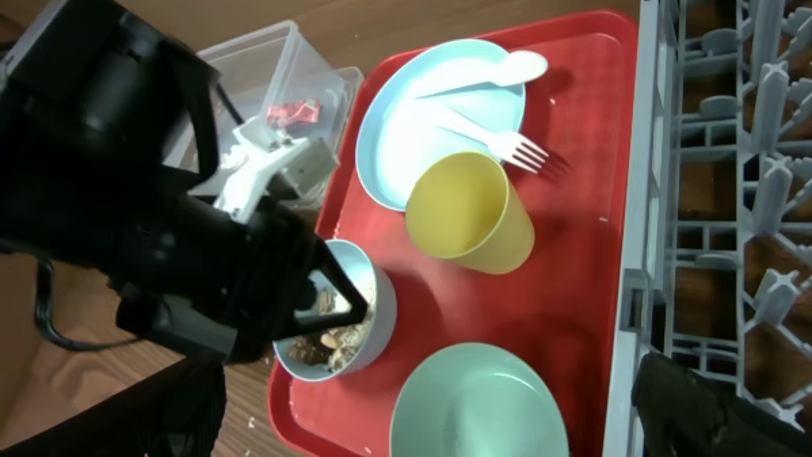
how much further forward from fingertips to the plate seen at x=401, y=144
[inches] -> Roughly 14.5 inches
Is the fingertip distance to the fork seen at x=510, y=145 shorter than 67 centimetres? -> Yes
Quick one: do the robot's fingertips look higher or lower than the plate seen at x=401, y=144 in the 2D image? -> Lower
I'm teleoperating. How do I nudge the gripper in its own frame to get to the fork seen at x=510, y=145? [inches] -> 2.5 inches right, 1.1 inches down, 10.7 inches forward
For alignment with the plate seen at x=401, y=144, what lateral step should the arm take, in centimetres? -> 3.1 centimetres left
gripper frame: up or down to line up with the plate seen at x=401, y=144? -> Down
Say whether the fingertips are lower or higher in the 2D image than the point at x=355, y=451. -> Higher
